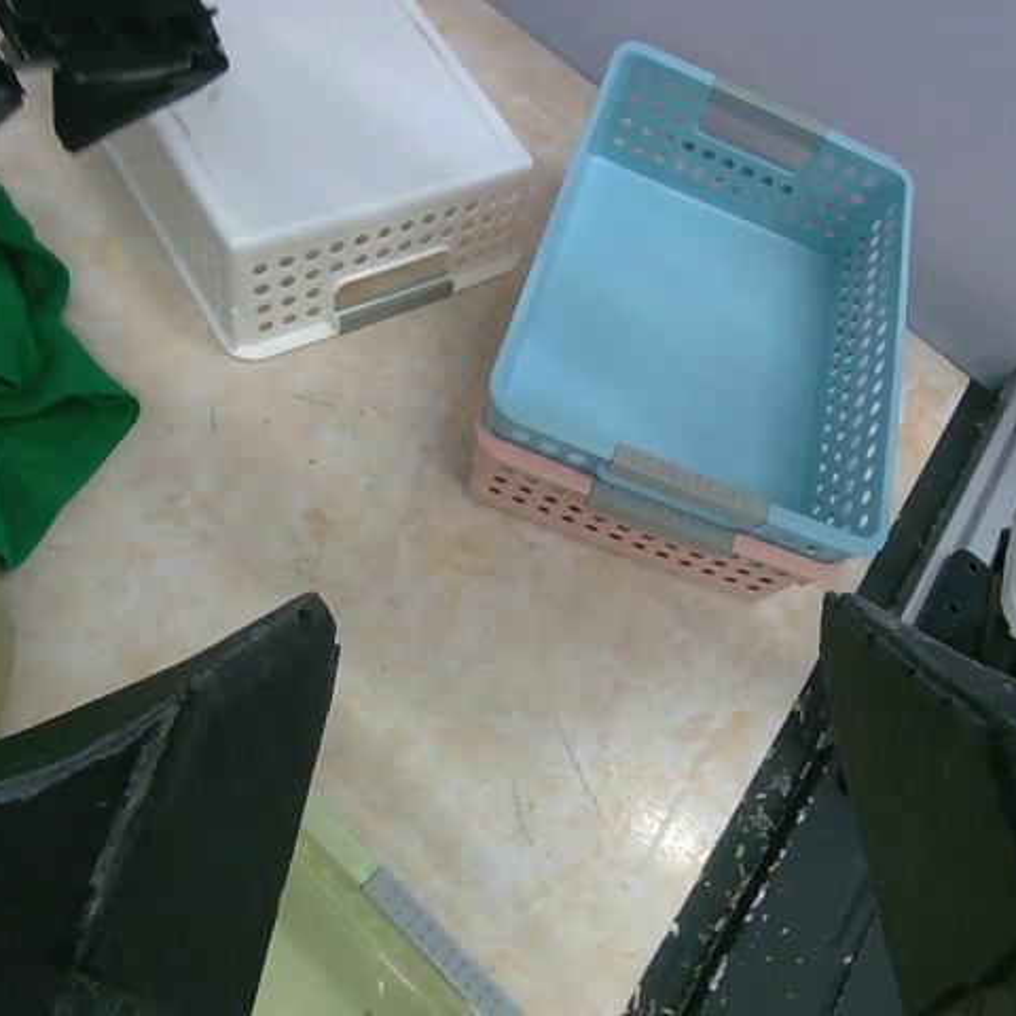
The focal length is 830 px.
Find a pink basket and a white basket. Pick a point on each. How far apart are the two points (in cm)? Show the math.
Pink basket: at (517, 481), depth ≈ 44.1 cm
White basket: at (339, 185), depth ≈ 44.3 cm
Difference across the image ≈ 18.7 cm
Depth difference = 44.3 - 44.1 = 0.2 cm
Distance = sqrt(difference across the image^2 + depth difference^2) = sqrt(18.7^2 + 0.2^2) = 18.7 cm
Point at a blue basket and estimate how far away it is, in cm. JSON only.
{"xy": [701, 350], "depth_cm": 54.1}
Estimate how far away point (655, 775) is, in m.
0.45
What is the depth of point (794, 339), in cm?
56.6
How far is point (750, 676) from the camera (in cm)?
49.0
